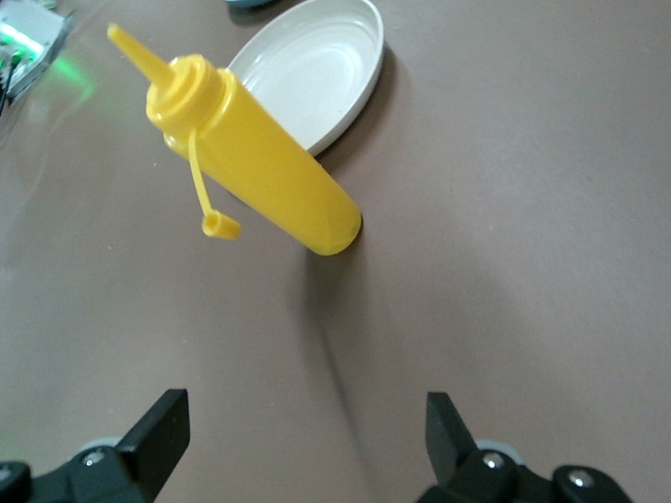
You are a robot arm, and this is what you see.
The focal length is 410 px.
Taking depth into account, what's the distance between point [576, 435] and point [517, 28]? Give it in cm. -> About 26.5 centimeters apart.
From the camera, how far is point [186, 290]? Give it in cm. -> 36.2 centimeters.
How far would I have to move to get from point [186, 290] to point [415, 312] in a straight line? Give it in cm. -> Around 21.7 centimeters.
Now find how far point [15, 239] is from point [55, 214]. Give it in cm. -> About 10.4 centimeters, straight-line.
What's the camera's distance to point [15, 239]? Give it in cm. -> That's 61.4 centimeters.
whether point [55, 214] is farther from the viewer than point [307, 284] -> yes
